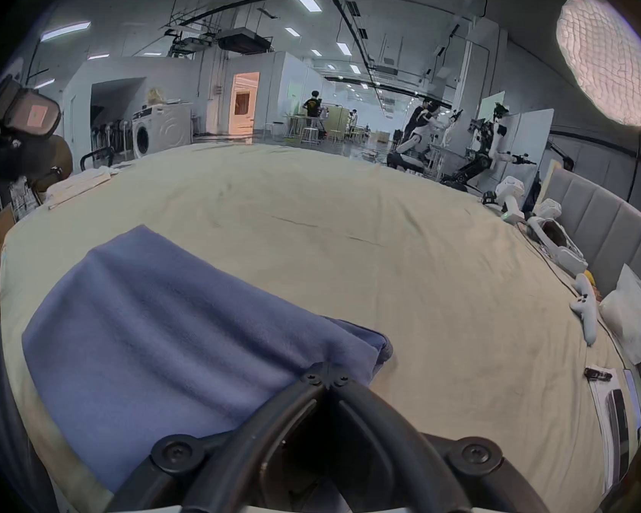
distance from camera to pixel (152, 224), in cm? That's 24.0 centimeters.
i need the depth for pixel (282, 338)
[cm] Pixel (282, 338) sits about 11.5 centimeters away.
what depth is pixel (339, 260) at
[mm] Depth: 227 millimeters.
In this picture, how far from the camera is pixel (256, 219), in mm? Depth: 281 millimeters.
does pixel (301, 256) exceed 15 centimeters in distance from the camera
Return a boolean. True
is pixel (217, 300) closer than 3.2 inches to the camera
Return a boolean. False
